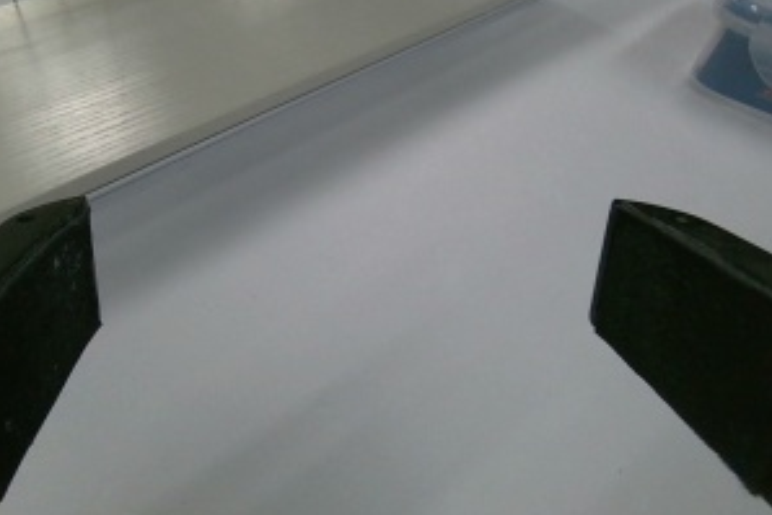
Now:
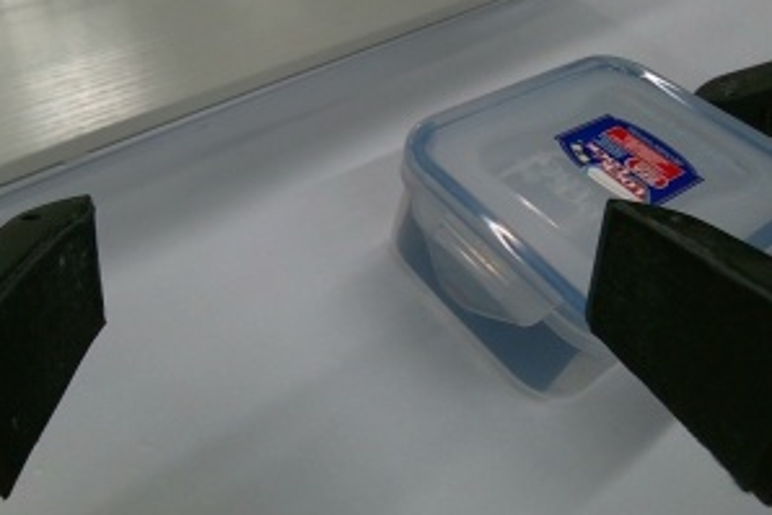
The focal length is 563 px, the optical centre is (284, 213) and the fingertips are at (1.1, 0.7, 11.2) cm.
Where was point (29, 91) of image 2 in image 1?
[10, 141]
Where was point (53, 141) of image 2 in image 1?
[35, 191]
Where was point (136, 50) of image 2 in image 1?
[119, 90]
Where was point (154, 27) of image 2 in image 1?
[137, 65]
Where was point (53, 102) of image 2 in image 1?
[33, 151]
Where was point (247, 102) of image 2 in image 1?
[237, 134]
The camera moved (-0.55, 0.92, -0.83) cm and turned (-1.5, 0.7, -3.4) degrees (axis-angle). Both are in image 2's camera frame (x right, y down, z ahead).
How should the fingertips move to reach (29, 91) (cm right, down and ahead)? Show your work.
Same point in image 1: (10, 141)
Lens distortion: small
With the camera's turn undone = (10, 141) rotated by (1.5, -0.7, 3.4) degrees = (6, 109)
Shift in x = 6 - 29 = -23 px
Pixels from centre = 6 - 284 = -278 px
Depth = (focal length * move right - pixels from centre * move ahead) / shift = (563 * (-0.55) - (-278) * (-0.83)) / (-23) = (-309.65 - 230.74) / (-23) = -540.39 / (-23) = 23.5 cm
Right of the camera = (x - centre x) * depth / focal length = (29 - 284) * 23.5 / 563 = -10.6 cm
Down from the camera = (y - centre y) * depth / focal length = (91 - 213) * 23.5 / 563 = -5.1 cm
From the fingertips = (right, down, depth) - fingertips = (-10.6, -5.1, 23.5) - (1.1, 0.7, 11.2) = (-11.7, -5.8, 12.3) cm
Would closing now pinch that exact spot? no
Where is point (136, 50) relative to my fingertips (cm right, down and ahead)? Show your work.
Same point in image 1: (119, 90)
Lens distortion: small
With the camera's turn undone = (119, 90) rotated by (1.5, -0.7, 3.4) degrees = (119, 64)
Shift in x = 119 - 136 = -17 px
Pixels from centre = 119 - 284 = -165 px
Depth = (focal length * move right - pixels from centre * move ahead) / shift = (563 * (-0.55) - (-165) * (-0.83)) / (-17) = (-309.65 - 136.95) / (-17) = -446.6 / (-17) = 26.3 cm
Right of the camera = (x - centre x) * depth / focal length = (136 - 284) * 26.3 / 563 = -6.9 cm
Down from the camera = (y - centre y) * depth / focal length = (50 - 213) * 26.3 / 563 = -7.6 cm
From the fingertips = (right, down, depth) - fingertips = (-6.9, -7.6, 26.3) - (1.1, 0.7, 11.2) = (-8.0, -8.3, 15.1) cm
Would closing now pinch that exact spot? no
